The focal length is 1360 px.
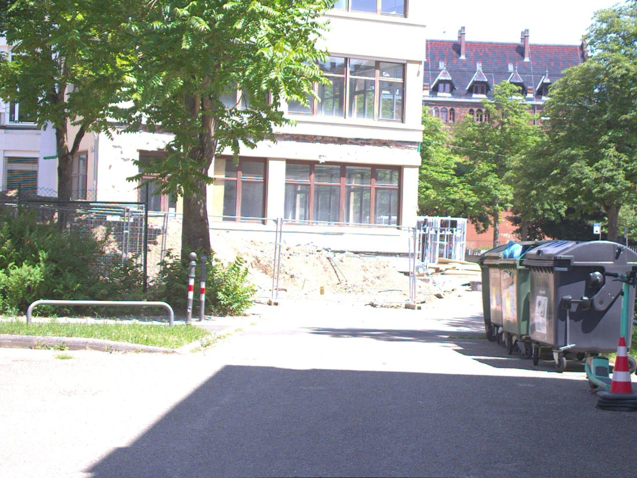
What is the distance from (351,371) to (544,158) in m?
53.6

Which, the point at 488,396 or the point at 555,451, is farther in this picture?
the point at 488,396

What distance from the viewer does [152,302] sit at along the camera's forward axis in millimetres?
22726

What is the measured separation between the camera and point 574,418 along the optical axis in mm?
11142

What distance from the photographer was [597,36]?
64150 mm

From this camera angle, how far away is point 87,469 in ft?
27.6

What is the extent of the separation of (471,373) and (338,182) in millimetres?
39191

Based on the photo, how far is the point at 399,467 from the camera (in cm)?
872

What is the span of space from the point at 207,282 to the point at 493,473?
1143cm

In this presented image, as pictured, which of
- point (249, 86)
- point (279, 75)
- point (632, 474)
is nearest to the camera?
point (632, 474)

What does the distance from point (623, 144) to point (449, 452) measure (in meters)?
54.8

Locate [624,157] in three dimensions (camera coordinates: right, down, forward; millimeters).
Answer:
(13879, -3657, 61701)

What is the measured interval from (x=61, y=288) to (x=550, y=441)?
13516 mm

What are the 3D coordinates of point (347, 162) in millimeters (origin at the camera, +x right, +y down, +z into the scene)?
(1132, -2988, 53676)

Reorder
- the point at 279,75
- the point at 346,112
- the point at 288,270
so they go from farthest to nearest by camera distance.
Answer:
1. the point at 346,112
2. the point at 288,270
3. the point at 279,75

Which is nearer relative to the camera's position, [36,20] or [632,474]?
[632,474]

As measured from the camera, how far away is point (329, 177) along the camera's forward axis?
53.3 metres

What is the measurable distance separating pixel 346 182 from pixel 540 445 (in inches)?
1738

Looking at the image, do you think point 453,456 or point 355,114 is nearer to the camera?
point 453,456

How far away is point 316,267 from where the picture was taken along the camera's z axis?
41497 mm

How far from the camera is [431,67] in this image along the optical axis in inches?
2159

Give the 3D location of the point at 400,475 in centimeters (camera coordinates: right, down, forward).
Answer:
(50, 143, 835)

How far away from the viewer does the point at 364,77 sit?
53779mm
